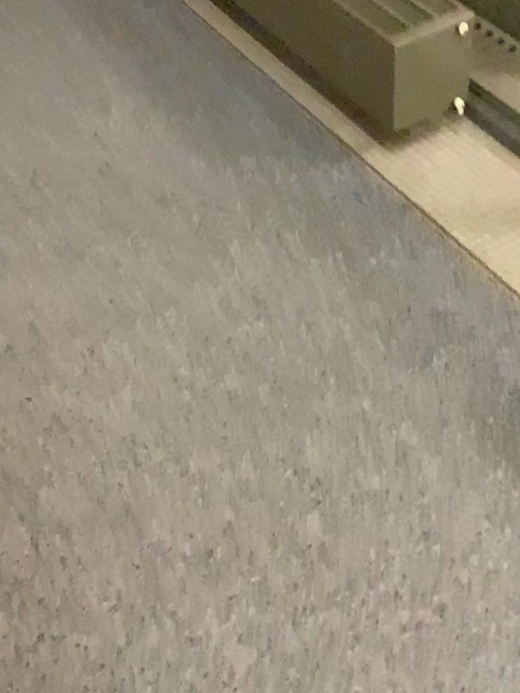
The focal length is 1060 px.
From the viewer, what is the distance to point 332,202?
205cm

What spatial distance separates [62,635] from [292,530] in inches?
13.4

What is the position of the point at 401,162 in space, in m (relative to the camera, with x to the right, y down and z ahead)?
(0.29, -0.37, 2.10)

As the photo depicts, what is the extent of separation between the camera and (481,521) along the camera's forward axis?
1.55 m

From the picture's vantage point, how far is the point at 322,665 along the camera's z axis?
4.67 feet

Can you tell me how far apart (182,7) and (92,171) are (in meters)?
0.68

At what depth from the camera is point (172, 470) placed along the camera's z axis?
1.64 m

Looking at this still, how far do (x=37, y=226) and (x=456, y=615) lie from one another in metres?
1.08

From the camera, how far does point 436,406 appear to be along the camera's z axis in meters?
1.70

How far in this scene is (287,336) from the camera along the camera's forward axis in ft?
5.97

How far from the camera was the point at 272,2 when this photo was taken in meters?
2.33

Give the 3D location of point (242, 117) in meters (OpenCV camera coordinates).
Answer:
(-0.04, -0.49, 2.24)

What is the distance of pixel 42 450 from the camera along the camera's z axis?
1684 millimetres

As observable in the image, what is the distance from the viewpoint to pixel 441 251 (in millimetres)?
1938

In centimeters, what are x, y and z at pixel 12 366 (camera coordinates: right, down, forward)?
(-41, 3, 181)
